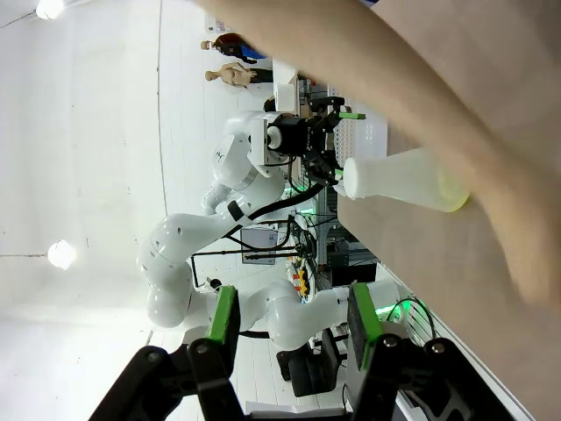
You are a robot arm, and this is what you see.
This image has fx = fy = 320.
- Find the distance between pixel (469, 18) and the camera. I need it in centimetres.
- 32.3 centimetres
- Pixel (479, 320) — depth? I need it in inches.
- 14.4 inches
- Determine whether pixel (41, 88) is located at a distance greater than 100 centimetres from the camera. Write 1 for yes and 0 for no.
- 1
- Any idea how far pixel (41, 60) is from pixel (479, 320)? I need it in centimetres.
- 529.5 centimetres
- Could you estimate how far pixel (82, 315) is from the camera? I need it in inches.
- 123.4 inches
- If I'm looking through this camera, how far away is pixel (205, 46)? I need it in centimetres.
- 390.3 centimetres
